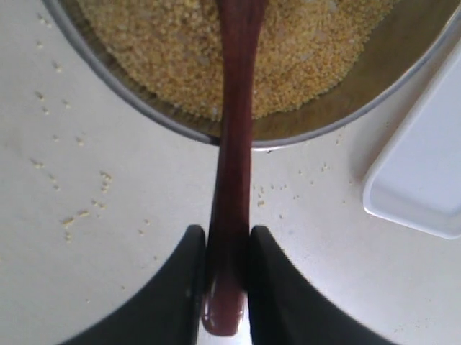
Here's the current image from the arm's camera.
1. Q: lateral offset of the slim reddish-brown wooden spoon from the end effector's fingertips. (in cm) Return JSON. Count right as positive.
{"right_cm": 0.4}
2. Moving forward 4 cm along where it's aimed, does the hand stay short of the steel bowl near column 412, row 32? Return JSON.
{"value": false}
3. Along the approach axis, how far is the slim reddish-brown wooden spoon ahead of the jaws? (in cm) Return JSON.
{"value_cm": 0.6}
